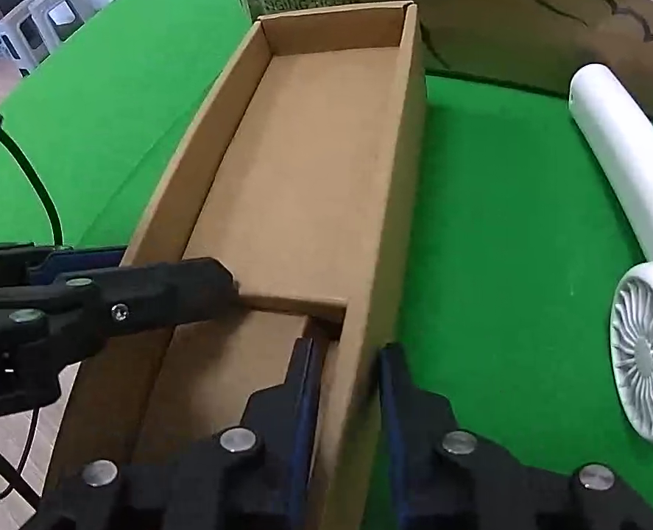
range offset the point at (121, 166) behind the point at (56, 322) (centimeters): 16.0
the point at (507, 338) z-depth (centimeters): 14.4
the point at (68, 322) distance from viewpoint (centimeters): 10.1
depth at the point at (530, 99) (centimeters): 19.5
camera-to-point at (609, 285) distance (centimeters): 14.1
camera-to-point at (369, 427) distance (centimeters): 11.6
